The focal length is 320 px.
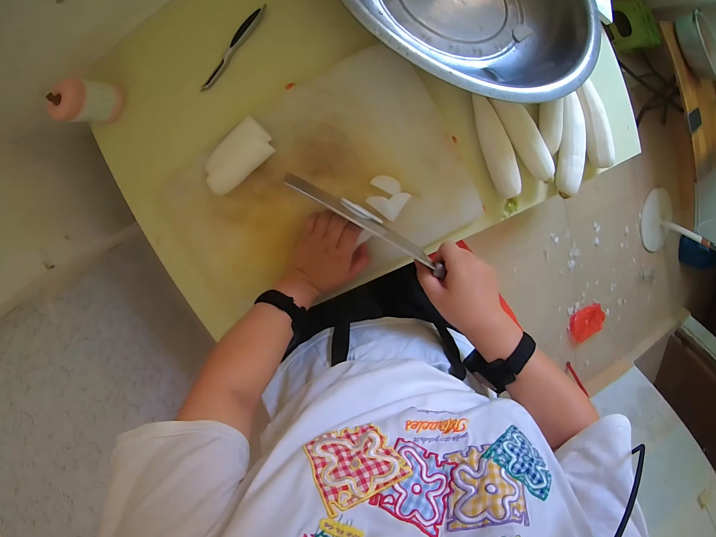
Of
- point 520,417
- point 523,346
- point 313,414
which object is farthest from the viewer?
point 523,346

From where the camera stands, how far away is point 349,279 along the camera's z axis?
469 millimetres

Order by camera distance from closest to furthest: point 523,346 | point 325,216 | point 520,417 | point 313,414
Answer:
point 313,414 → point 520,417 → point 523,346 → point 325,216

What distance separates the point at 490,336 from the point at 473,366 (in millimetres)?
78

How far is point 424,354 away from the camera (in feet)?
1.302

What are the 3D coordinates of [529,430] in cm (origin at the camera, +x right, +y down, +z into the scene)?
(17.8, 15.9, 26.1)

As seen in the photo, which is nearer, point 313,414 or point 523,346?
point 313,414

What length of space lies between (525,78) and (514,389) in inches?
17.01

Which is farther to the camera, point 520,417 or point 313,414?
point 520,417

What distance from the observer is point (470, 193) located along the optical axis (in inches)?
18.60

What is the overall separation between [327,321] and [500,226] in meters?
1.074

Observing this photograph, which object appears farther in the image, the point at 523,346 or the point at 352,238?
the point at 352,238

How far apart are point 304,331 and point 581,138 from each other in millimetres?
586

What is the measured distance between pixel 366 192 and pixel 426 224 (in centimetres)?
10.5

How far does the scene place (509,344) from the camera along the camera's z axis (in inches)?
13.57

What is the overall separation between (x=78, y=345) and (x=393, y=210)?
71.3 centimetres

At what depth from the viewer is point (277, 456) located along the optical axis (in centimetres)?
20.8

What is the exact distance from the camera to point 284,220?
1.506 feet

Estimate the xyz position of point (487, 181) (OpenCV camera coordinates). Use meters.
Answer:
(0.208, -0.138, 0.471)

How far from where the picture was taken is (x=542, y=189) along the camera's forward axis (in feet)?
1.609

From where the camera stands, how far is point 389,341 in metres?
0.423

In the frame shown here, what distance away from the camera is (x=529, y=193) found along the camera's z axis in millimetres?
471

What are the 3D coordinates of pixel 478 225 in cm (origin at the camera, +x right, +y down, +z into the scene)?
(19.7, -7.0, 49.5)
